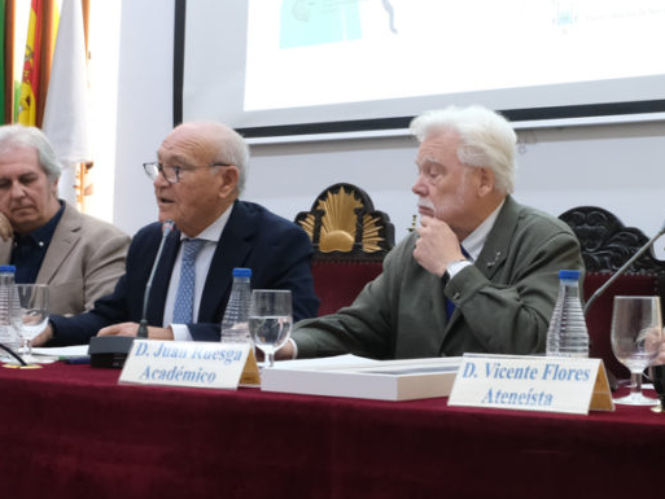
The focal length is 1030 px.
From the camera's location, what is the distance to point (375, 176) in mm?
3325

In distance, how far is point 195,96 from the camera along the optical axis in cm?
376

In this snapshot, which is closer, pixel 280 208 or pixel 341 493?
pixel 341 493

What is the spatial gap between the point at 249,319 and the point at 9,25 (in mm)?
3021

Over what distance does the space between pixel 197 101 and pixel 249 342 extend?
2.29m

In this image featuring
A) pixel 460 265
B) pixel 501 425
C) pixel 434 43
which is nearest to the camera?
pixel 501 425

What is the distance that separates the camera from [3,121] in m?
4.05

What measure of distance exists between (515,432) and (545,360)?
0.12 m

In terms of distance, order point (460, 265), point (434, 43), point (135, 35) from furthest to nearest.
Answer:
point (135, 35) > point (434, 43) > point (460, 265)

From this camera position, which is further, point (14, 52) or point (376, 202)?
point (14, 52)

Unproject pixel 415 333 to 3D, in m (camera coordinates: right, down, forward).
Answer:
(0.18, 0.18, 2.16)

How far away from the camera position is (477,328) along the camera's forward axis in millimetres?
1869

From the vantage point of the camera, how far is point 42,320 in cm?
182

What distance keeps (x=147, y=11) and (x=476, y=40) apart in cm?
144

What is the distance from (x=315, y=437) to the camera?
4.05 ft

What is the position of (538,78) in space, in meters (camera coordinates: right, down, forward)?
(0.61, -0.51, 3.00)

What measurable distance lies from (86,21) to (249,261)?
2.01 meters

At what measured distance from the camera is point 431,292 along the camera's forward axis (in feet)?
7.06

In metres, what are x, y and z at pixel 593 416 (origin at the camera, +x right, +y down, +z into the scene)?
(0.28, 0.18, 1.07)

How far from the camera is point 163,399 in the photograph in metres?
1.37

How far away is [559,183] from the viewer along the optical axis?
297 centimetres

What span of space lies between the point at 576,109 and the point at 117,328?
4.89ft

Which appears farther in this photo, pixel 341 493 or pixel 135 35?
pixel 135 35
